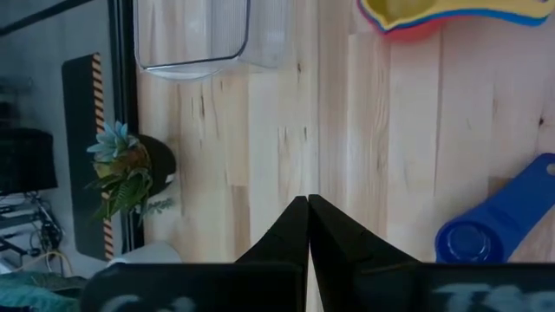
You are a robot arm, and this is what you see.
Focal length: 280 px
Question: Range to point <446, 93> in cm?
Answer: approximately 26.6 cm

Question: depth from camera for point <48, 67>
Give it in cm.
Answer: approximately 224.6 cm

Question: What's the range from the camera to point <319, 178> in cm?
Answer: approximately 33.3 cm

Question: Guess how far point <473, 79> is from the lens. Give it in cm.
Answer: approximately 25.5 cm

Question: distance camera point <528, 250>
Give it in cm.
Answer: approximately 24.5 cm

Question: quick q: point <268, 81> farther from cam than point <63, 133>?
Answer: no

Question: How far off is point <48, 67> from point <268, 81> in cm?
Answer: approximately 272.6 cm

